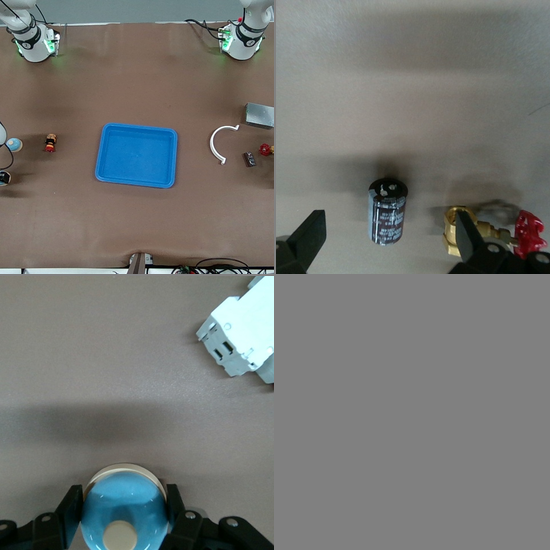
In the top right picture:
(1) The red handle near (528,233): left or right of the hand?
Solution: Right.
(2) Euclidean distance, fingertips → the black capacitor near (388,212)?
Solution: 0.9 cm.
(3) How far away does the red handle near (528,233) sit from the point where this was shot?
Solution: 16.0 cm.
